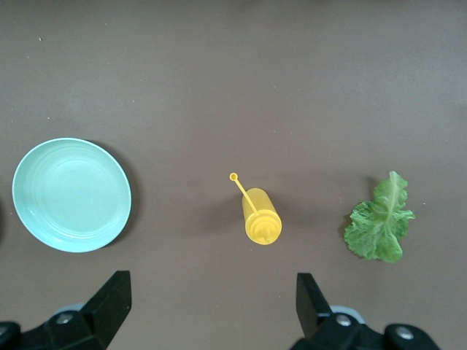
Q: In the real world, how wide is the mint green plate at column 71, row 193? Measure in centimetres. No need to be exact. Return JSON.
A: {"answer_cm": 20}
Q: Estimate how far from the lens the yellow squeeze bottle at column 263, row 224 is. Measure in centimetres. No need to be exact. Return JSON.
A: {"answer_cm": 35}
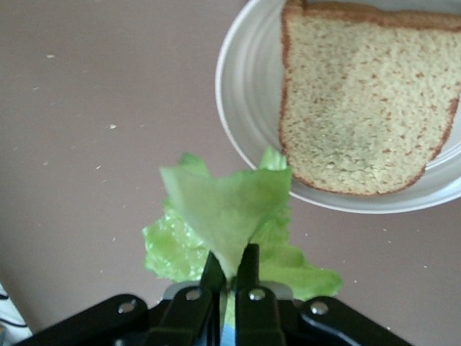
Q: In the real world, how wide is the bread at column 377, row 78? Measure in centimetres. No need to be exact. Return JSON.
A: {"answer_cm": 11}
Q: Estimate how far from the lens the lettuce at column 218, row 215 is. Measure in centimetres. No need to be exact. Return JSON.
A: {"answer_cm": 18}
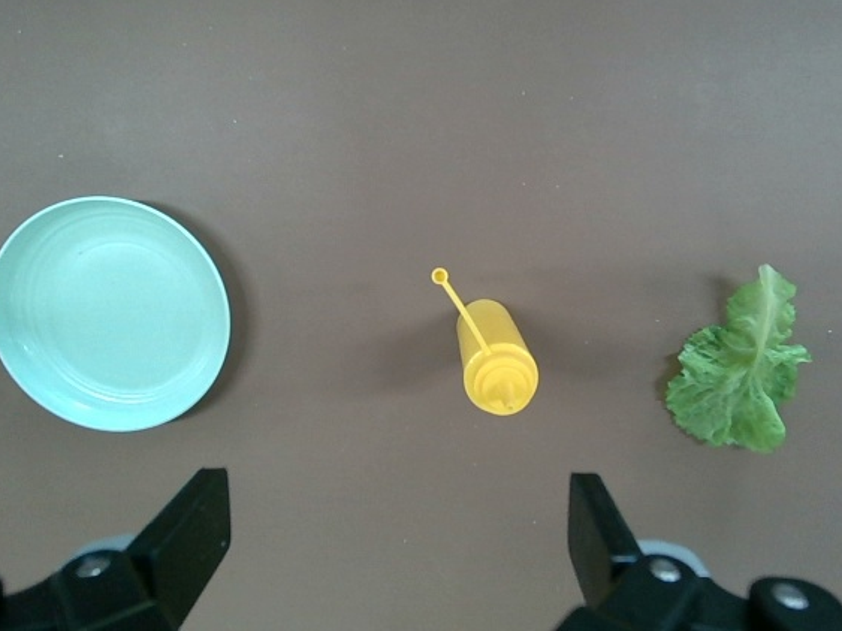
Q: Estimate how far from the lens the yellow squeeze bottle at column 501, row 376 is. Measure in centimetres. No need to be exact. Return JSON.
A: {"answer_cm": 35}
